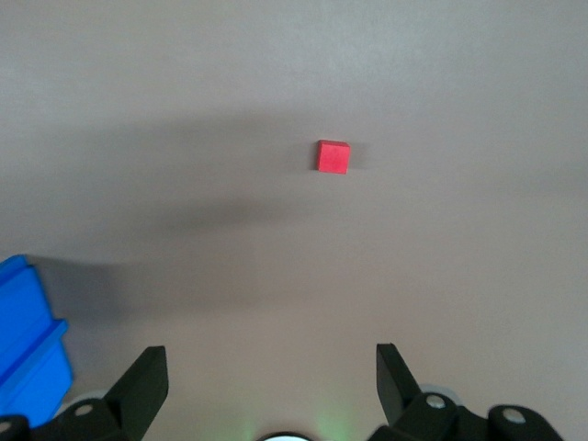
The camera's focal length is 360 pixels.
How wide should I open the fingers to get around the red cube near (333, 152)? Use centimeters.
I'd estimate 3.8cm.
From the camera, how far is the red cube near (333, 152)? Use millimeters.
Around 440mm.
